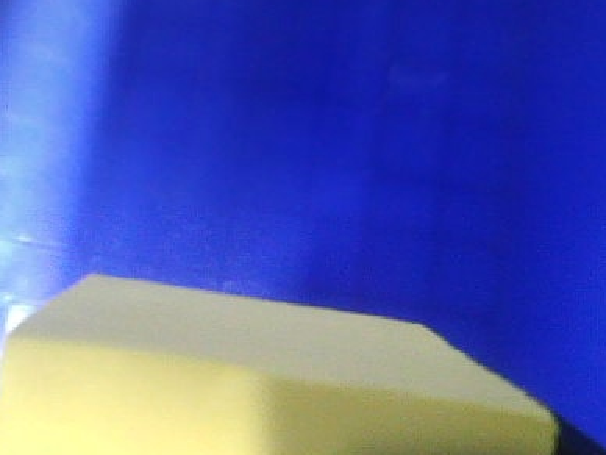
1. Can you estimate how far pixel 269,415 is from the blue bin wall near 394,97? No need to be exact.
316 mm
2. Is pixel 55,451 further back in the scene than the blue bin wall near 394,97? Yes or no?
No
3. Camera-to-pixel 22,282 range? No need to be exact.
336 mm
